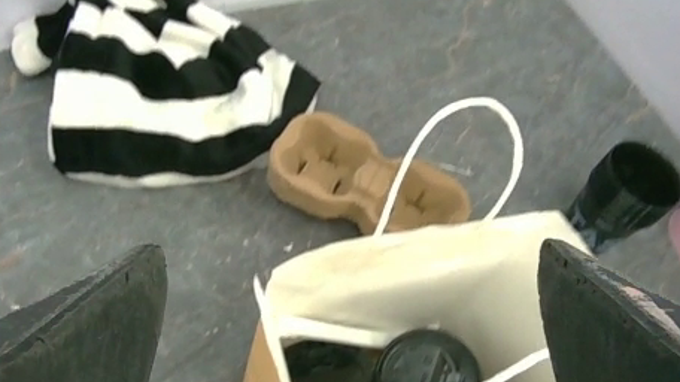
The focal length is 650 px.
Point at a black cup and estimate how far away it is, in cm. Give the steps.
Position in the image: (613, 220)
Endpoints: (596, 164), (647, 225)
Apparent span = √((647 − 596)² + (225 − 164)²) = 80 px
True span ≈ 8.4 cm
Distance = focal length × true span ÷ apparent span = 650 × 8.4 ÷ 80 = 68.2 cm
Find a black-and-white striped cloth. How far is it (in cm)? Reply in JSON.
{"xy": [178, 91], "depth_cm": 68.5}
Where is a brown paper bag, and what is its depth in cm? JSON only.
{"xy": [363, 290], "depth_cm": 48.6}
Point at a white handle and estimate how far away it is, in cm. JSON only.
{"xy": [530, 360], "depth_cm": 46.1}
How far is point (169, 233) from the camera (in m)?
0.672
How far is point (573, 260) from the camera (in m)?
0.129
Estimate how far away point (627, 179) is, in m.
0.738
